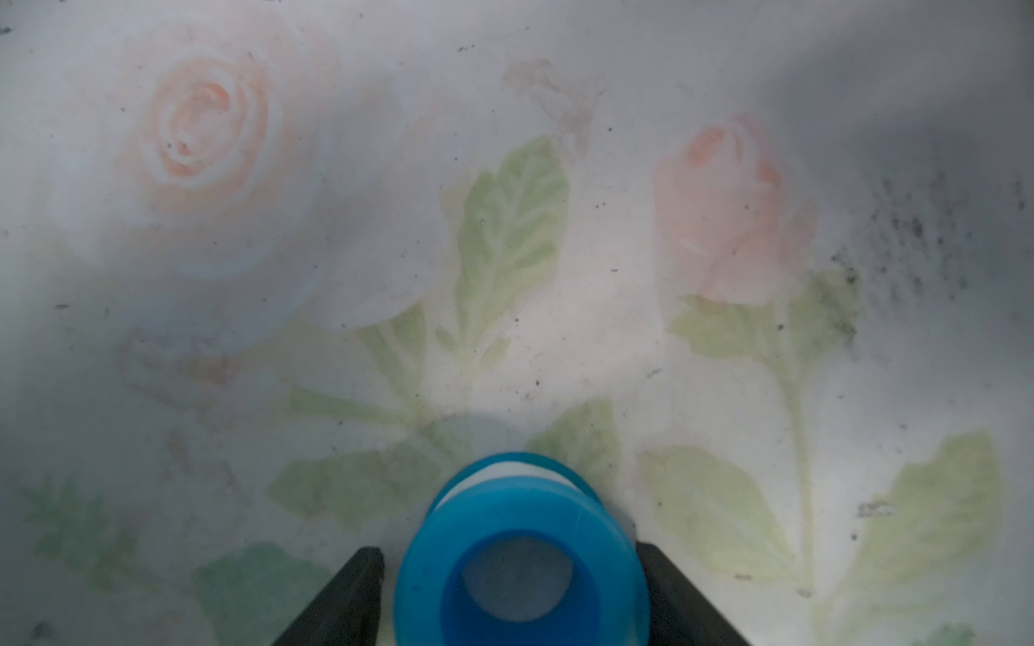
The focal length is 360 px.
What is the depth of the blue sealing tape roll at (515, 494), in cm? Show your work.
Actual size ≈ 4.8 cm
Edges: (408, 549), (634, 549)
Size in pixels = 634 - 408 = 226 px
Distance from the camera = focal length * actual size / size in pixels = 360 * 4.8 / 226 = 7.6 cm
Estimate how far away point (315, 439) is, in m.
0.098
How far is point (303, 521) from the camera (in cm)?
9.7
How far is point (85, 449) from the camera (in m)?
0.098
